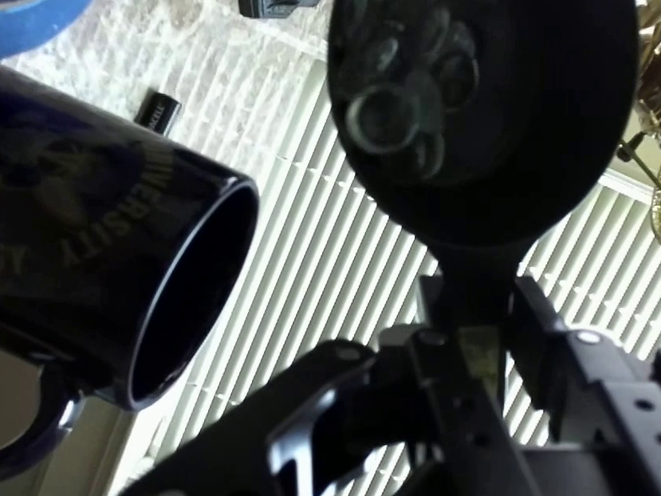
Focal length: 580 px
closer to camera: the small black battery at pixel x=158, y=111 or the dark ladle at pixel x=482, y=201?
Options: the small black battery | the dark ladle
the dark ladle
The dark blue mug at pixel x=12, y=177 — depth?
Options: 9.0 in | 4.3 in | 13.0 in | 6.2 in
6.2 in
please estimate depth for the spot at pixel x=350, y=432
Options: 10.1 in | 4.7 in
4.7 in
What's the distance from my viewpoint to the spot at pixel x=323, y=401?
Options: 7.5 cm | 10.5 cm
10.5 cm
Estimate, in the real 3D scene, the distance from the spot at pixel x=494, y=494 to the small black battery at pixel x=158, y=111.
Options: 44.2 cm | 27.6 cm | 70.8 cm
27.6 cm
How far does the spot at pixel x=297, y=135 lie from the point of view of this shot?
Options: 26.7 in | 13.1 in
26.7 in
